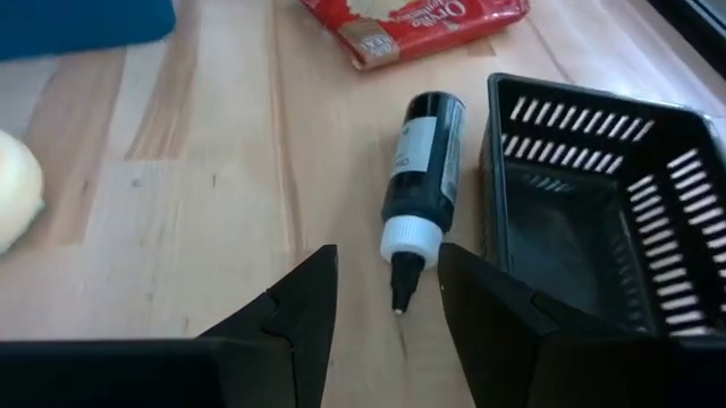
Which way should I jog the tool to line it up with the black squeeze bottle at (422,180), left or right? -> Right
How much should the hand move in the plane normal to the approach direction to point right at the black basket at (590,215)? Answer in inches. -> Right by 4.7 inches; down by 1.0 inches
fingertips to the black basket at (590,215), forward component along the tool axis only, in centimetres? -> 9.9 centimetres
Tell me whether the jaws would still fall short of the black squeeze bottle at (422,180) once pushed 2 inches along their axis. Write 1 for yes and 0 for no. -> 1
